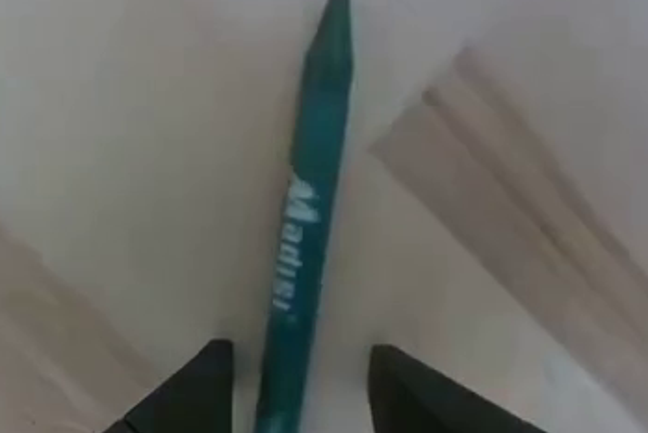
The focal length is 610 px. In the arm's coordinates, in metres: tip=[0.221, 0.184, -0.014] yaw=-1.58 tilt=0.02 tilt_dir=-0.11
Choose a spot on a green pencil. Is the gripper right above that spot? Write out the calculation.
Green pencil: pixel (296, 262)
Where the gripper would land: (305, 371)
Error right in the image ~ -0.002 m
Error up in the image ~ 0.022 m
Image right, in the arm's axes = (cos(yaw), sin(yaw)) = (cos(-1.58), sin(-1.58)) = (-0.009, -1.000)
Image up, in the arm's axes = (-sin(yaw), cos(yaw)) = (1.000, -0.009)
Move = error right * image right + error up * image up = -0.002 * (-0.009, -1.000) + 0.022 * (1.000, -0.009) = (0.022, 0.002) m
Goal = tip + move = (0.221, 0.184) + (0.022, 0.002) = (0.243, 0.186) m
Distance to move = sqrt(0.022**2 + 0.002**2) = 0.022 m
Lined up (within 0.02 m)? 0.022 >= 0.02, so no
